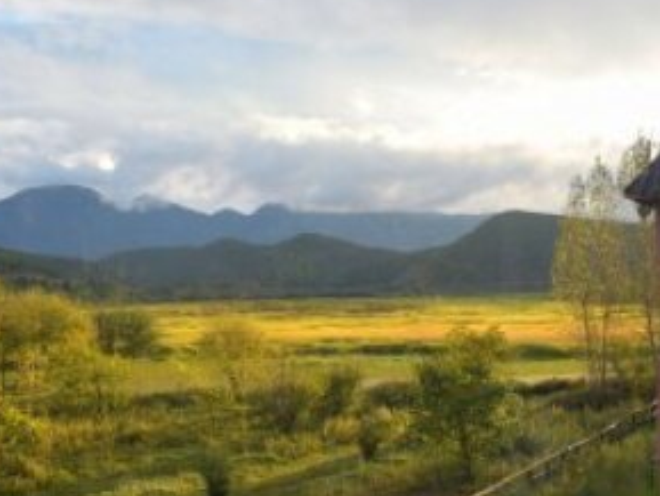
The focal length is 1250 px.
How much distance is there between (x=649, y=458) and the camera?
28646 mm

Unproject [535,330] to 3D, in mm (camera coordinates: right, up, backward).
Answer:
(12111, -4884, -74327)

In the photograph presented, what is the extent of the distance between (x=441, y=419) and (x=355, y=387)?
12.7 metres

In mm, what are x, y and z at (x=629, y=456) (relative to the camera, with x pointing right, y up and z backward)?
(6791, -4734, -28575)

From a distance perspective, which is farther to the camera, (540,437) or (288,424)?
(288,424)

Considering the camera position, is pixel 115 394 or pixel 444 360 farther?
pixel 115 394

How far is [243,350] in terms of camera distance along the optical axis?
43488 millimetres

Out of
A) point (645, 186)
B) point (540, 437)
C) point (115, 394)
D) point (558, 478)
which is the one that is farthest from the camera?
point (115, 394)

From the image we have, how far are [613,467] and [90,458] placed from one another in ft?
48.4

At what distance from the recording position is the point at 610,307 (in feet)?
137

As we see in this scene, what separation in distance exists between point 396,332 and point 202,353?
3308cm

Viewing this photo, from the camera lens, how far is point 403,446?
36297 millimetres

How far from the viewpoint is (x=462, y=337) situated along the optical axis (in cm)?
3102

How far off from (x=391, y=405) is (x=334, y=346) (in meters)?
25.3

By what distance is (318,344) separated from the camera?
70199 millimetres

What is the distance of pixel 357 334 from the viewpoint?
75914mm

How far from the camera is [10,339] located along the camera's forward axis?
143 ft

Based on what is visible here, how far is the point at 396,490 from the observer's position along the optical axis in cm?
2984

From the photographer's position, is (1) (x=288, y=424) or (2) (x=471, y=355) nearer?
(2) (x=471, y=355)

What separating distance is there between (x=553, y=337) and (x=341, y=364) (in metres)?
22.5

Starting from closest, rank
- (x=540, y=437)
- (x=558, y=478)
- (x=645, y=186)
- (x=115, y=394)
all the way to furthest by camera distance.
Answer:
1. (x=645, y=186)
2. (x=558, y=478)
3. (x=540, y=437)
4. (x=115, y=394)

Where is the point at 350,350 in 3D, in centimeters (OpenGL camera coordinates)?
(109, -549, -6647)

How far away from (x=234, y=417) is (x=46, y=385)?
638 centimetres
